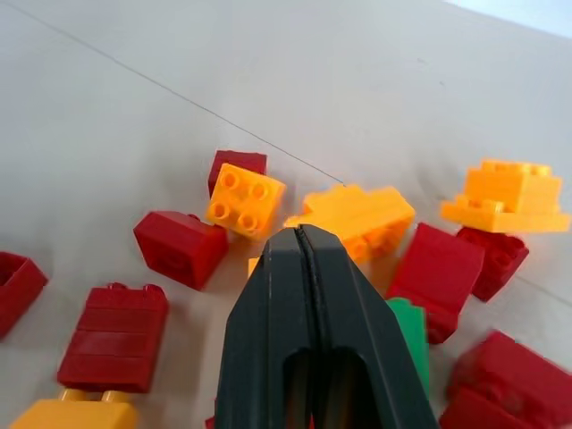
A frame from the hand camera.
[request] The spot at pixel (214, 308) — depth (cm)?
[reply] approximately 16.4 cm
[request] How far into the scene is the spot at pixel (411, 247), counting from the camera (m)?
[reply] approximately 0.154 m
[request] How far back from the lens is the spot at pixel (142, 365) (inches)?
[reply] approximately 5.1 in
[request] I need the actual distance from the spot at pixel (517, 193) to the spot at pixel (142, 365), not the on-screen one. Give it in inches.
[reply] approximately 6.8 in
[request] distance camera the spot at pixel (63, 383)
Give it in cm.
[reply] approximately 12.7 cm
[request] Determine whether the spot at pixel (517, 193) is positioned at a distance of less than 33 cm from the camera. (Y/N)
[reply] Y
